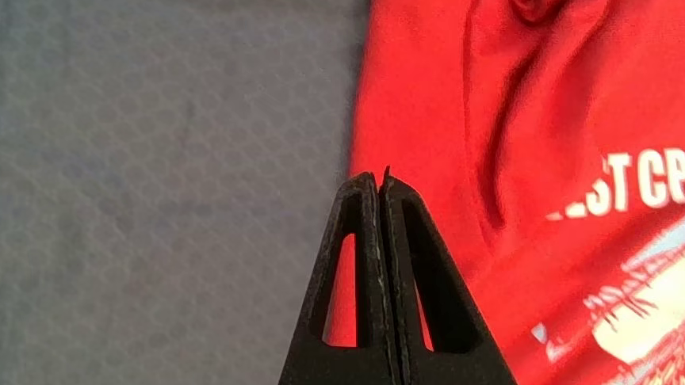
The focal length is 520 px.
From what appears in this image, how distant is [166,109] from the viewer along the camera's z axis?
179 mm

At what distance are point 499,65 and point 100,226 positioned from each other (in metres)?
0.159

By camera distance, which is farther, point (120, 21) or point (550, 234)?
point (550, 234)

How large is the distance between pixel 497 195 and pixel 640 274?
96 millimetres

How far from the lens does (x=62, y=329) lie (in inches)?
6.73

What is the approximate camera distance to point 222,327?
7.41 inches

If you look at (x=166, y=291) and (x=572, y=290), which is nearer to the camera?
(x=166, y=291)

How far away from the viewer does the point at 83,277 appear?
0.564 feet

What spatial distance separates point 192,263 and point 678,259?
0.219m

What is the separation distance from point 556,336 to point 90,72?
0.211 m

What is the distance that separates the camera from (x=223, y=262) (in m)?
0.187

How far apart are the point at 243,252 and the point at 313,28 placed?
3.41 inches

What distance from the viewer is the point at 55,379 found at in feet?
0.563

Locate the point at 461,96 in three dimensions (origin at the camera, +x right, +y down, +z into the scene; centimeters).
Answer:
(4.5, -3.7, 20.0)

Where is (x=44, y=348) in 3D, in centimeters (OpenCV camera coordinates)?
(-10.1, 5.3, 17.0)

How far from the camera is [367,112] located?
0.195 meters

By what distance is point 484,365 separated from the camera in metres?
0.080

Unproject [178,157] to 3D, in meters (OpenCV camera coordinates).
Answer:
(-0.058, -0.012, 0.181)

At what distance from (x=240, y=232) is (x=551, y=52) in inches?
5.24

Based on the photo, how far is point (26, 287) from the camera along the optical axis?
0.167m

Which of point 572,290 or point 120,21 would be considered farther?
point 572,290
